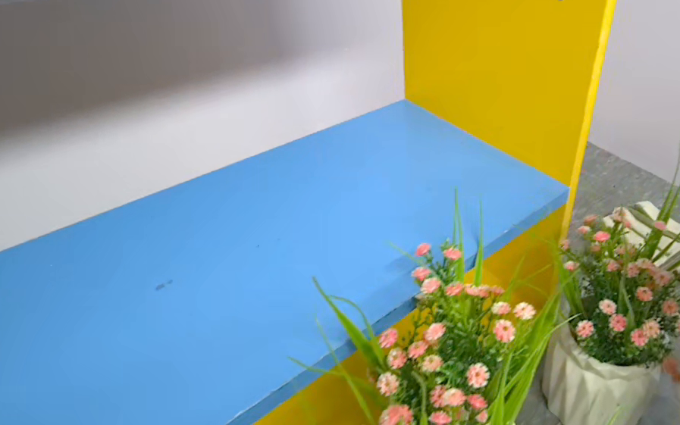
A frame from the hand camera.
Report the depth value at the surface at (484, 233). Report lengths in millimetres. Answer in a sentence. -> In this image, the depth of the surface at (484, 233) is roughly 350 millimetres.
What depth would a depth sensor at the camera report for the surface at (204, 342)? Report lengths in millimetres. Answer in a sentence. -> By my estimate, the surface at (204, 342) is 303 millimetres from the camera.
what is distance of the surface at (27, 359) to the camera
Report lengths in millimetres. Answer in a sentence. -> The surface at (27, 359) has a depth from the camera of 312 millimetres.
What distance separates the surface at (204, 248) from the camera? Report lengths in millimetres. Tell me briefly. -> The depth of the surface at (204, 248) is 366 millimetres.
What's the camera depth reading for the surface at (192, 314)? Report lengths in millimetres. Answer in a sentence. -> Measured from the camera, the surface at (192, 314) is 321 millimetres away.
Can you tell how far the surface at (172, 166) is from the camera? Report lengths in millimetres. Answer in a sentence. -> From the lens, the surface at (172, 166) is about 619 millimetres away.
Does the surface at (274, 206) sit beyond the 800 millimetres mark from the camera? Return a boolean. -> False
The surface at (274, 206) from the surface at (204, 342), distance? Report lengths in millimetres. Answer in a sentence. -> The vector from the surface at (274, 206) to the surface at (204, 342) has a length of 121 millimetres.
